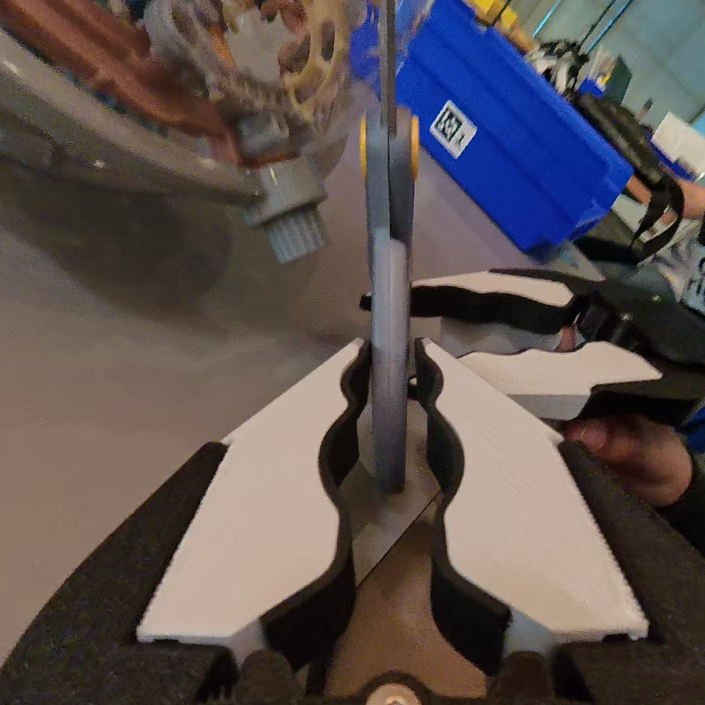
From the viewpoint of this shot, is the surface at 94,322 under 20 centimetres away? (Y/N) Y
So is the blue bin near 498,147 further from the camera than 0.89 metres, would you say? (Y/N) N
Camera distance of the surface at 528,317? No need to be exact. 22 centimetres
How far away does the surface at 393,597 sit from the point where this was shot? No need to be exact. 16 centimetres
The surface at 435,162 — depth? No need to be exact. 50 centimetres
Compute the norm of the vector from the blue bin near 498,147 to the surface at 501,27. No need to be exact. 407 centimetres
